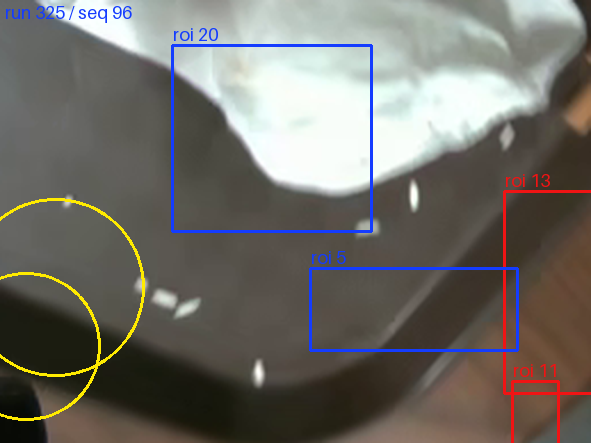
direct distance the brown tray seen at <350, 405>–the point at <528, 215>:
0.075 metres.
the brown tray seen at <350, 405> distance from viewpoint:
0.221 metres.
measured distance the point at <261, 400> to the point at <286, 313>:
0.028 metres.
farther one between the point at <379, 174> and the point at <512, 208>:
The point at <512, 208>.
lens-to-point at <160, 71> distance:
0.167 metres.
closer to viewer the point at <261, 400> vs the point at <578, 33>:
The point at <578, 33>.
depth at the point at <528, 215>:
0.206 metres.
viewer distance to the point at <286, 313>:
0.209 metres.
